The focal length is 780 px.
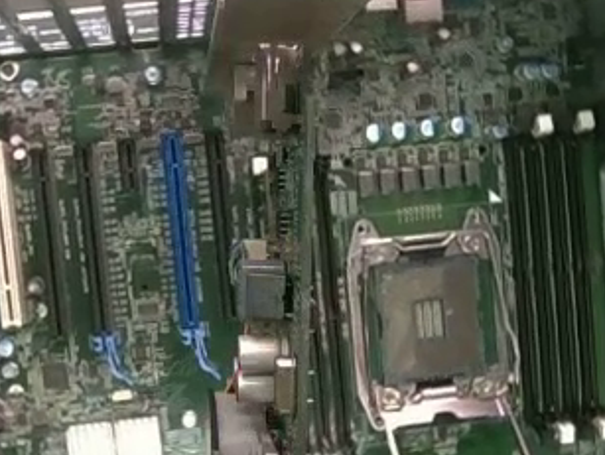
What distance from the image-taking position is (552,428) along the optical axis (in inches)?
15.13

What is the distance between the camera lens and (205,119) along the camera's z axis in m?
0.369

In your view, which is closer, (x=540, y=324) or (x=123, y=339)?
(x=123, y=339)

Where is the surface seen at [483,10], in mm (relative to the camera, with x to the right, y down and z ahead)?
(86, -104, 391)

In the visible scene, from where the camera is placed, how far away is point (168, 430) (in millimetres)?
364

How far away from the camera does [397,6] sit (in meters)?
0.356

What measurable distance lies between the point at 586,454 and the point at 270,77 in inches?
13.04

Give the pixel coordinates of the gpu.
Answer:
(255, 375)

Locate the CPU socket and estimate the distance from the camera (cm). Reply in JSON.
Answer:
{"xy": [430, 304], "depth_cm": 38.6}

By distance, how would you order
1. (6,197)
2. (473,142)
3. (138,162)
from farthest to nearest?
(473,142)
(138,162)
(6,197)

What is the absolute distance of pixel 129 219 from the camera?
1.190 feet

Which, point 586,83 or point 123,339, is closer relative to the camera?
point 123,339

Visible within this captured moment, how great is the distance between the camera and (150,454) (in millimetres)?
360

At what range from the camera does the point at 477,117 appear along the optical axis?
39.1cm

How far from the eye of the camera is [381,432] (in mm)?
382

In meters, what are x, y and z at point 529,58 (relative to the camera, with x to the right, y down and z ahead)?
(0.109, -0.082, 0.395)

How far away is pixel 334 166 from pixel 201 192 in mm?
64

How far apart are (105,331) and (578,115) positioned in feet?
0.798

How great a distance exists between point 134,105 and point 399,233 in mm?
141
